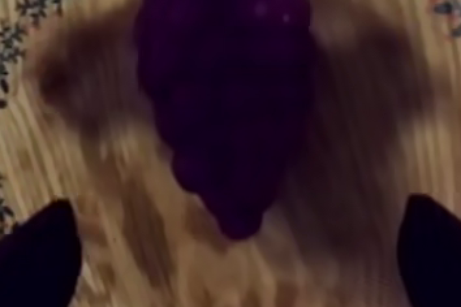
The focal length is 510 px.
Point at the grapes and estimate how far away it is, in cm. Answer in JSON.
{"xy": [228, 55], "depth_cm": 16.0}
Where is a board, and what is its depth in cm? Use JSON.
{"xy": [434, 120], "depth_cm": 19.9}
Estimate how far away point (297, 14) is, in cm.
16.3
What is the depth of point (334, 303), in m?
0.238
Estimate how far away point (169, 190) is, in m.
0.232
